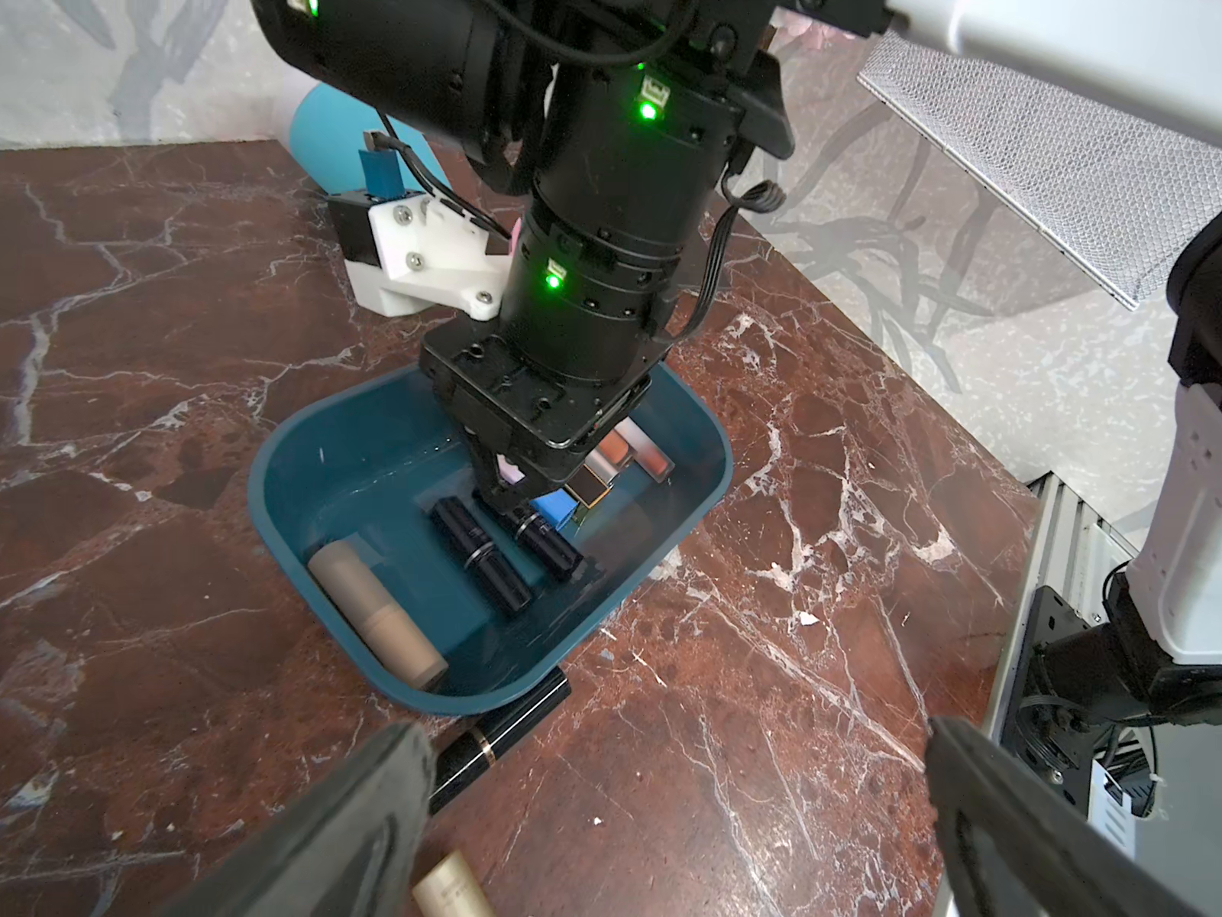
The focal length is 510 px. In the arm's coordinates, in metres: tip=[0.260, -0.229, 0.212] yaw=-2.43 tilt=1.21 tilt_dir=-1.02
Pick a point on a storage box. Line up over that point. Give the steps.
Storage box: pixel (499, 692)
Spot straight below the gripper: (503, 851)
Error right in the image: about -0.021 m
Error up in the image: about 0.045 m
Image right, in the arm's axes = (cos(yaw), sin(yaw)) = (cos(-2.43), sin(-2.43)) = (-0.757, -0.653)
Image up, in the arm's axes = (-sin(yaw), cos(yaw)) = (0.653, -0.757)
Move = error right * image right + error up * image up = -0.021 * (-0.757, -0.653) + 0.045 * (0.653, -0.757) = (0.045, -0.020) m
Target = tip + move = (0.260, -0.229) + (0.045, -0.020) = (0.305, -0.249) m
Length of the move = sqrt(0.045^2 + (-0.020)^2) = 0.049 m
Lined up before moving (within 0.02 m)? 0.049 >= 0.02, so no
